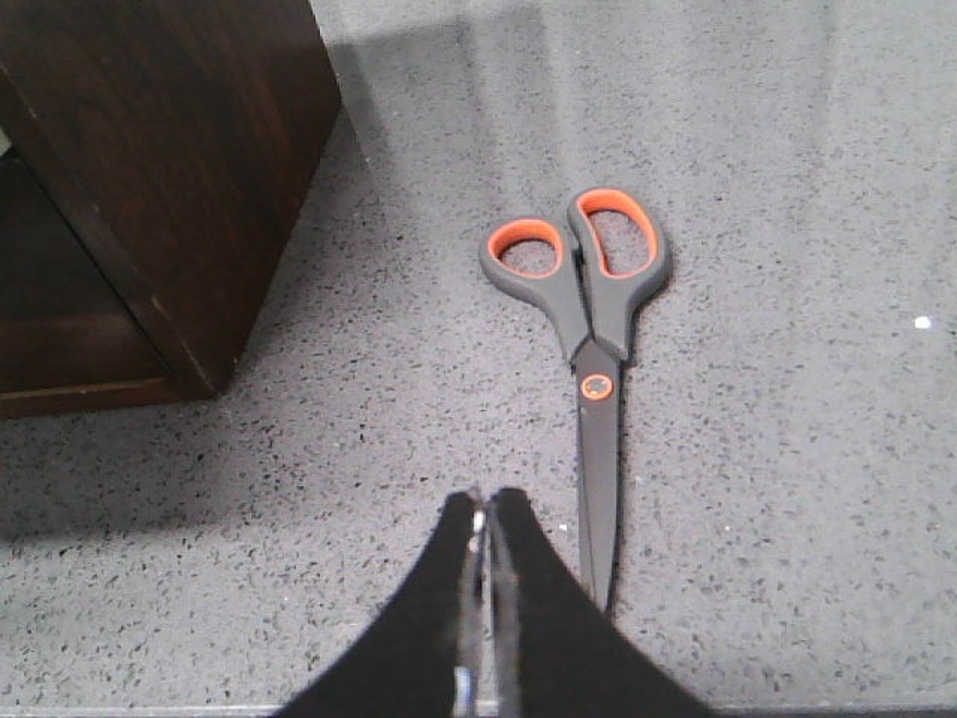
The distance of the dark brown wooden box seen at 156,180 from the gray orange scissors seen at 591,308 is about 168 millimetres.
